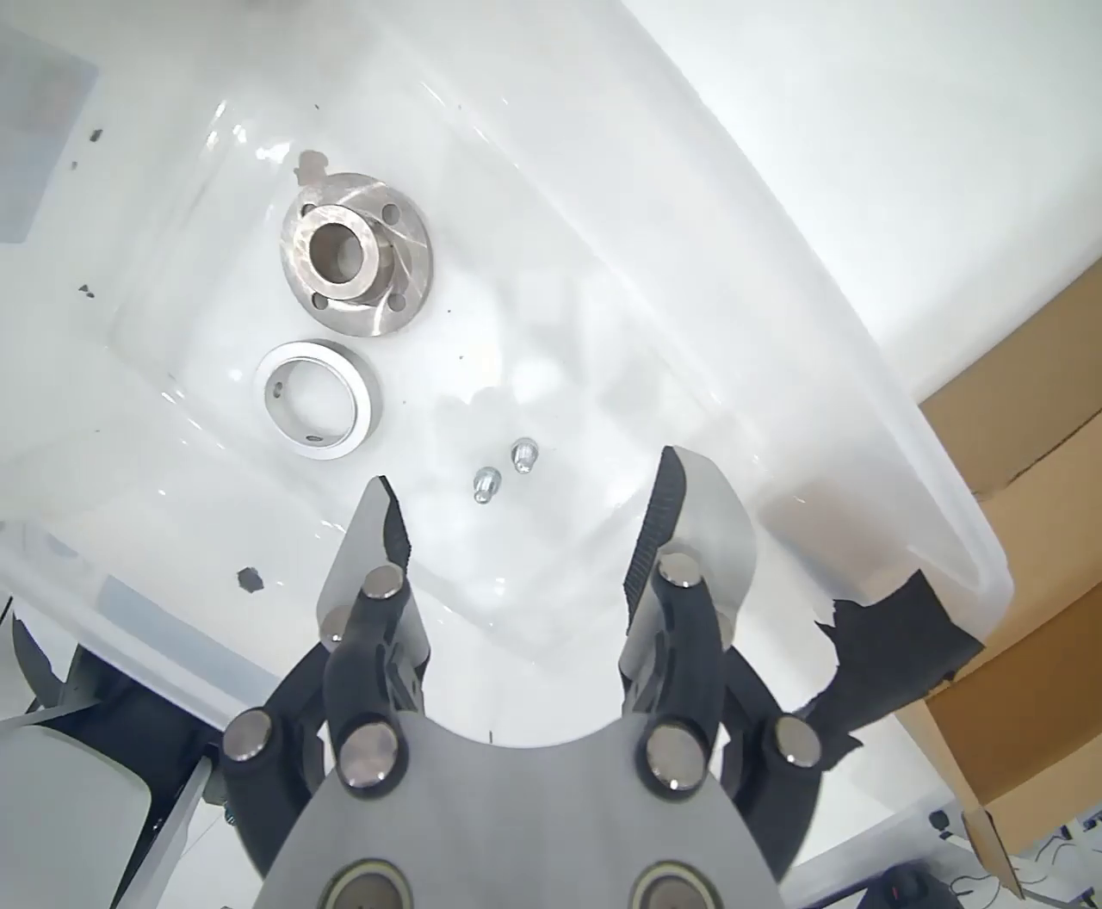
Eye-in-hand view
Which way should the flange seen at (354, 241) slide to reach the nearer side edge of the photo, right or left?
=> left
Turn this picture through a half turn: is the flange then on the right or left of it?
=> right
